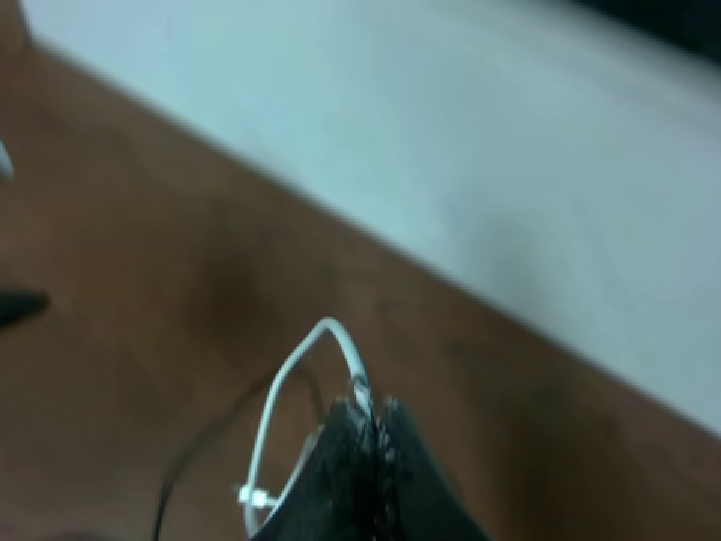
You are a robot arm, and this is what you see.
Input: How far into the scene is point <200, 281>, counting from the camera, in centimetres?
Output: 64.8 cm, roughly.
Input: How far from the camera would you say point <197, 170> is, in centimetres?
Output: Roughly 76.2 cm.
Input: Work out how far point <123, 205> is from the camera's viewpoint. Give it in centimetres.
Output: About 69.8 cm from the camera.
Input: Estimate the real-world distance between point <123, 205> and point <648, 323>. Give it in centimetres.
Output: About 72.1 cm apart.
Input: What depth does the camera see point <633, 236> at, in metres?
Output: Looks like 0.532 m.
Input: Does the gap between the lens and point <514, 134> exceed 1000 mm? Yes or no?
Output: No.
